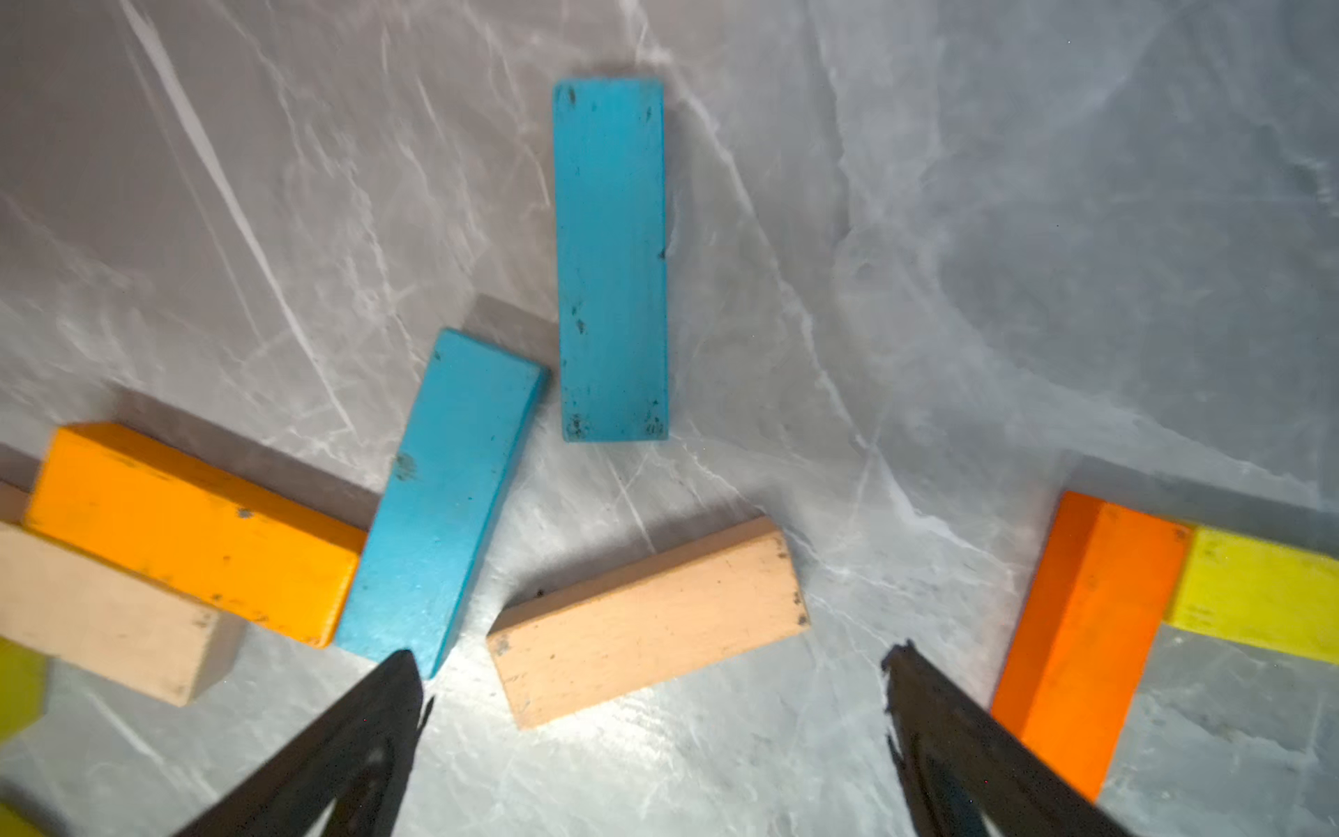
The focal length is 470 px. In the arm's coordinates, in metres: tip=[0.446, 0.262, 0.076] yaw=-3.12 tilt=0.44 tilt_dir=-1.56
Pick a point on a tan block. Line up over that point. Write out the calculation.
Tan block: at (649, 622)
Spot straight below the gripper: (657, 593)
Error right in the picture ≈ -0.002 m
Error up in the picture ≈ -0.009 m
Picture right, in the arm's axes = (cos(yaw), sin(yaw)) = (cos(-3.12), sin(-3.12)) = (-1.000, -0.022)
Picture up, in the arm's axes = (-sin(yaw), cos(yaw)) = (0.022, -1.000)
Move = error right * picture right + error up * picture up = -0.002 * (-1.000, -0.022) + (-0.009) * (0.022, -1.000) = (0.002, 0.009) m
New position = tip + move = (0.446, 0.262) + (0.002, 0.009) = (0.448, 0.271) m
Distance to move = sqrt(0.002^2 + 0.009^2) = 0.009 m
Lined up before moving (within 0.02 m)? 0.009 < 0.02, so yes
